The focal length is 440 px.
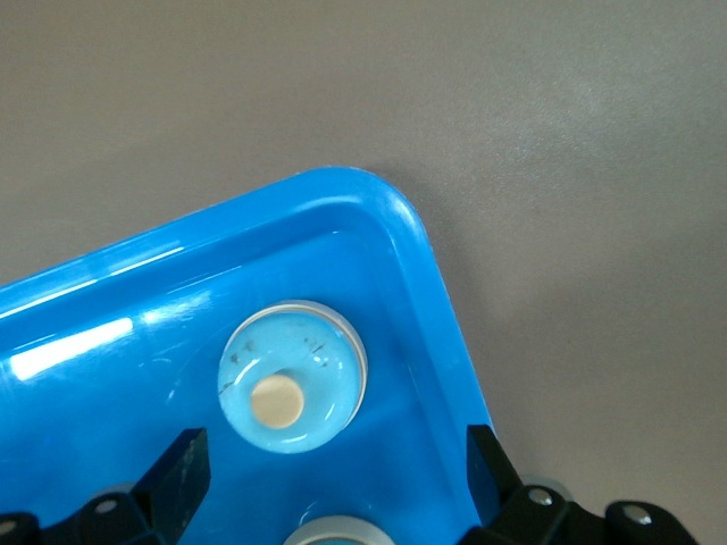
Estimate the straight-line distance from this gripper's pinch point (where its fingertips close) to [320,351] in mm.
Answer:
31

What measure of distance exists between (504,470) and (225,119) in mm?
178

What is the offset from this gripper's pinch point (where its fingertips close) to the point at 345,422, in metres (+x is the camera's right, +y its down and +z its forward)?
(0.003, -0.002, 0.005)

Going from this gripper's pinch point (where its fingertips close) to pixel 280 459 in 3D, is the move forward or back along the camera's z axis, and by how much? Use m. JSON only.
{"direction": "forward", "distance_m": 0.041}

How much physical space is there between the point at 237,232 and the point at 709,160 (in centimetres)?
20.3

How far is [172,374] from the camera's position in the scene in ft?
0.667

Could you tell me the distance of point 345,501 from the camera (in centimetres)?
20.5

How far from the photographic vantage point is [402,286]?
170mm

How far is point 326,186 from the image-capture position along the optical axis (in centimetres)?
16.4

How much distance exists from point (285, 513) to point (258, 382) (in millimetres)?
87

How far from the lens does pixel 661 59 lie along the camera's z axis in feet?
0.619

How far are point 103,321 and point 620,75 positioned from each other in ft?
0.843

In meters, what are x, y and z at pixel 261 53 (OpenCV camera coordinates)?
(-0.047, -0.098, 0.195)

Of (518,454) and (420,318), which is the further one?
(518,454)

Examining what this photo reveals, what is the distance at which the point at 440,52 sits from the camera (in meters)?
0.192

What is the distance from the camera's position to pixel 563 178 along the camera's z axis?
0.193 meters

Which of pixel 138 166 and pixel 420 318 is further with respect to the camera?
pixel 138 166

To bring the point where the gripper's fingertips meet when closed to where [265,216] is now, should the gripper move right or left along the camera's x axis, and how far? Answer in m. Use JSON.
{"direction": "left", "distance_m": 0.027}

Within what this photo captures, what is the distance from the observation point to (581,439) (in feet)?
0.659

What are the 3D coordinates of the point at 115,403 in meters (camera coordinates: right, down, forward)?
(-0.118, 0.061, 0.205)

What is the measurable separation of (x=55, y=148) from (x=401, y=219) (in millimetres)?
166

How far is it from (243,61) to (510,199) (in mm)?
134

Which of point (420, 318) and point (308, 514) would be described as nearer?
point (420, 318)

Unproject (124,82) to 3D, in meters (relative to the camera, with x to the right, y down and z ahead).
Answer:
(-0.110, -0.087, 0.198)

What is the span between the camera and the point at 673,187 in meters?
0.192
